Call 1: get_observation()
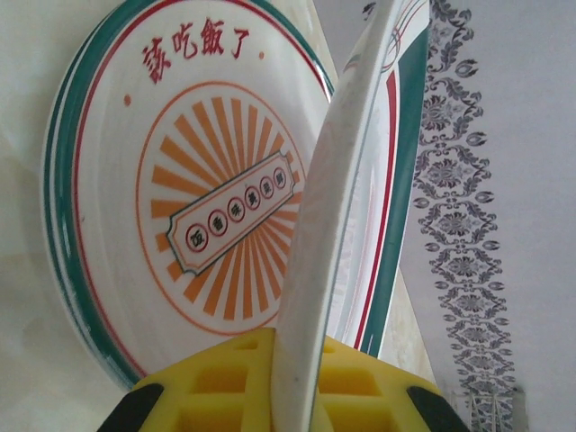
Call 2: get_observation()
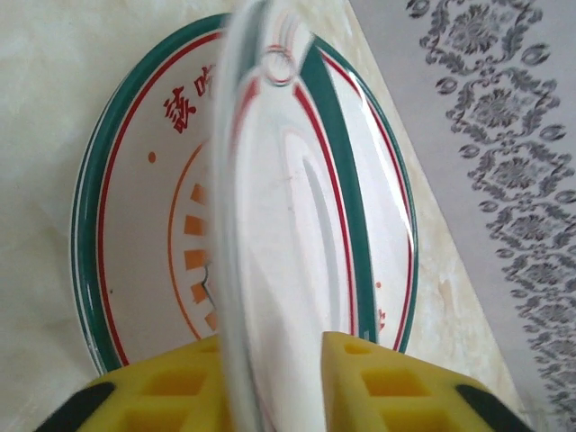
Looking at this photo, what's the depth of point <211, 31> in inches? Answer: 5.1
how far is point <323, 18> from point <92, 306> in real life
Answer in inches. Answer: 8.8
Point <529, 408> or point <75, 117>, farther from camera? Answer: point <529, 408>
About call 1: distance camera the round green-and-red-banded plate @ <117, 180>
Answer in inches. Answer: 5.0
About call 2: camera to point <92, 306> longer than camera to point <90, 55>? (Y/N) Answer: N
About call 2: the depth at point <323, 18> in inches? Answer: 9.2
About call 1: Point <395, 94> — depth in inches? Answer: 5.6
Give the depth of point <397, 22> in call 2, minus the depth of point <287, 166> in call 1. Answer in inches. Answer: 1.4
